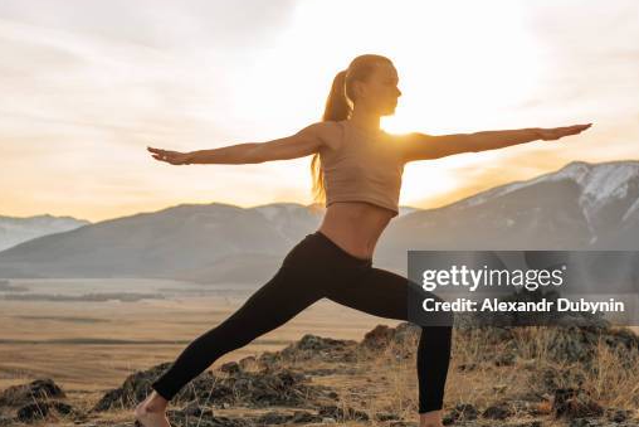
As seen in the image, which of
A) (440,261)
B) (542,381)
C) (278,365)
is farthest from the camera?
(278,365)

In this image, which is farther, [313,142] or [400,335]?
[400,335]

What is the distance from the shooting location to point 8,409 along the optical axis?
8865 mm

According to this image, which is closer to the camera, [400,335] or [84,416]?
[84,416]

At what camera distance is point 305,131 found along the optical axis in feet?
16.1

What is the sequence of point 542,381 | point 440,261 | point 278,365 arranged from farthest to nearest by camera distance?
point 278,365, point 542,381, point 440,261

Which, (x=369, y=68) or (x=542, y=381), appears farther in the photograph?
(x=542, y=381)

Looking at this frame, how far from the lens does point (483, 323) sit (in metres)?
12.5

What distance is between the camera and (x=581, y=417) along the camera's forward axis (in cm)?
609

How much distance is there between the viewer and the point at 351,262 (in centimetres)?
481

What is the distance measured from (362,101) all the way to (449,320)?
1270mm

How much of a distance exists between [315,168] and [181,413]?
2.34m

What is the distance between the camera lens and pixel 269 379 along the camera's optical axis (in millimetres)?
8404

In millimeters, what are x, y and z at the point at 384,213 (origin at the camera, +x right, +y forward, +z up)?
(344, 4908, 0)

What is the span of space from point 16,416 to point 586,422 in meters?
4.77

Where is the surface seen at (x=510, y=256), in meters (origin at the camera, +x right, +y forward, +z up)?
(1.62, 7.86, -0.36)

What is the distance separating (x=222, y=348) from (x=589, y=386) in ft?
12.6

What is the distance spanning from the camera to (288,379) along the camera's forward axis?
852 centimetres

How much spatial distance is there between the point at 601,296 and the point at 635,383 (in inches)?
62.6

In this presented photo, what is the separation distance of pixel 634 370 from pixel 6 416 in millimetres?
6073

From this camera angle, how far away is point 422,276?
23.0 ft

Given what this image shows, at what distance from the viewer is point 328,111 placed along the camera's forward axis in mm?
5170

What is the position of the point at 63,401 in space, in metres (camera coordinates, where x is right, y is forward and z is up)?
(-2.51, 9.15, -1.83)
